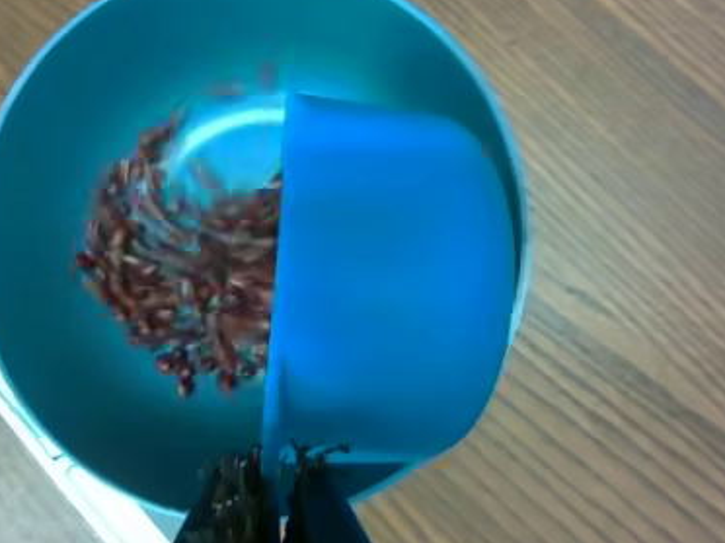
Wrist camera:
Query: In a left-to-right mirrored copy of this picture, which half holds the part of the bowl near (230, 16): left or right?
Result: right
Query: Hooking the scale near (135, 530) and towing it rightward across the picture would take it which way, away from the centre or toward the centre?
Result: toward the centre
